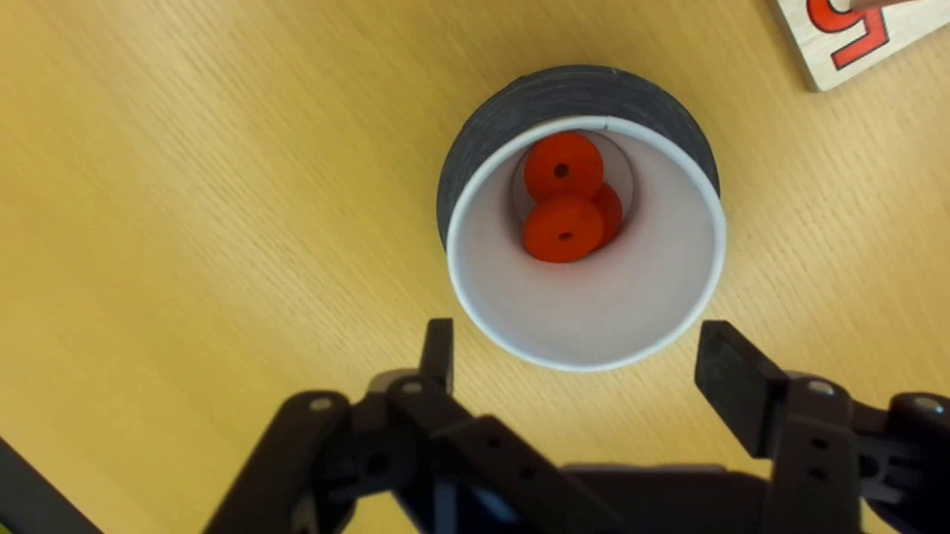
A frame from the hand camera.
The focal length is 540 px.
**Question:** Let's figure out how wide the white cup @ x=582, y=316 is.
**Answer:** About 8.7 cm

**Question:** For a two-finger grasp, how wide is the orange disc @ x=565, y=221?
**Answer:** About 3.5 cm

**Question:** Camera-to-reddish-orange disc @ x=608, y=205 range?
**Answer:** About 26.2 cm

